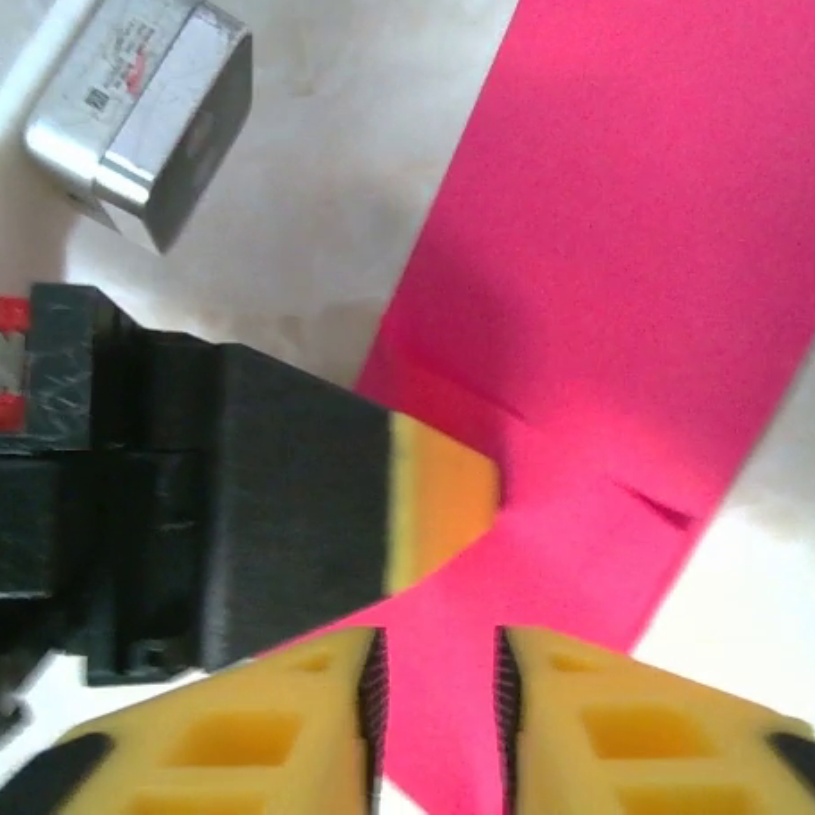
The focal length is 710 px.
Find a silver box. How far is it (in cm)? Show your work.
Pixel: (143, 100)
Endpoints: (80, 210), (210, 2)
Size in the image = √((210 - 80)² + (210 - 2)²) = 245 px
Real size ≈ 4.8 cm
Depth = focal length × real size / size in the image = 710 × 4.8 / 245 = 13.9 cm
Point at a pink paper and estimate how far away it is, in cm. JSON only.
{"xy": [669, 226], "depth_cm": 14.6}
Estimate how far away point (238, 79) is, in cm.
14.2
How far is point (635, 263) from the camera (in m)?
0.15
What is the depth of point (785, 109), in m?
0.14
